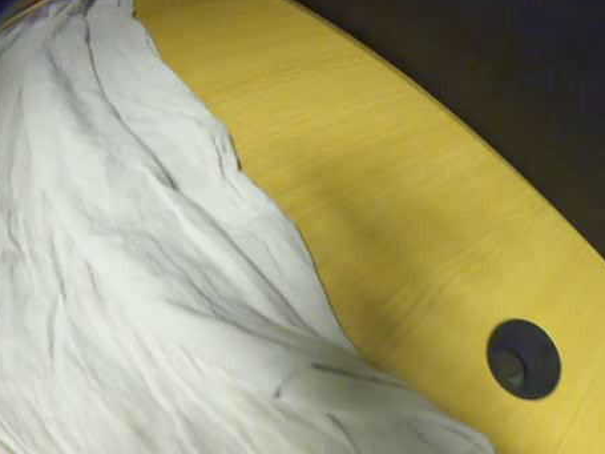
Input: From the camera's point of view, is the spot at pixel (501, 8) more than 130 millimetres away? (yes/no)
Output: Yes.
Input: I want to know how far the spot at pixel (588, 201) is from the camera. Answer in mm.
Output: 280 millimetres.
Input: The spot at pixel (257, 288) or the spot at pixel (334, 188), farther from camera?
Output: The spot at pixel (334, 188).
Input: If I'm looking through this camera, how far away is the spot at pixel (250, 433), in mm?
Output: 158 millimetres.
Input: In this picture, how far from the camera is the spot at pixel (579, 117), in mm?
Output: 247 millimetres.
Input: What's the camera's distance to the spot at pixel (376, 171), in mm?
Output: 289 millimetres.
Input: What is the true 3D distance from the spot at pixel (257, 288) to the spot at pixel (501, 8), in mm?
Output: 257 millimetres.
